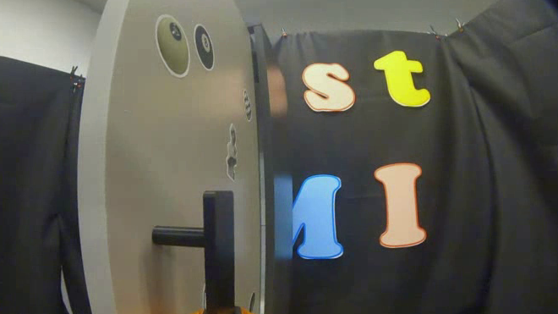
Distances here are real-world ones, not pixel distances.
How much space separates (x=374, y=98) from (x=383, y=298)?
0.705 metres

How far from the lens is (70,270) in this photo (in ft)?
2.159

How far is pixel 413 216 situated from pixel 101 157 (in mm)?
841

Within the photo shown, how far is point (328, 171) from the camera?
0.812 meters

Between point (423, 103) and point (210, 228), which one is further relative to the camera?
point (423, 103)

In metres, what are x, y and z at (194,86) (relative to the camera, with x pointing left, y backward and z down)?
(0.051, -0.161, -0.052)

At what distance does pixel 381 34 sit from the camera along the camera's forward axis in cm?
89.4

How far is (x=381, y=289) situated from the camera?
2.281 feet

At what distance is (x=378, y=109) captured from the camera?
837 millimetres

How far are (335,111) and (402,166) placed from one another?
28.3 cm

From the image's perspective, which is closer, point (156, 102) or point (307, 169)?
point (156, 102)

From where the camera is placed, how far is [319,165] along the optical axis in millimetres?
820

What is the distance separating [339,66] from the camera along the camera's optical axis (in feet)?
2.917

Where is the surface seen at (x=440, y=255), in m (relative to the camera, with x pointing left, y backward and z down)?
(-0.518, -0.681, 0.304)

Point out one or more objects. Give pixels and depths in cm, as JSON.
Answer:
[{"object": "dark handle", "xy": [216, 260], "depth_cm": 10.1}]

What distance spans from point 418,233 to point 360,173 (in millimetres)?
278

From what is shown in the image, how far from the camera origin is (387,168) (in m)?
0.791
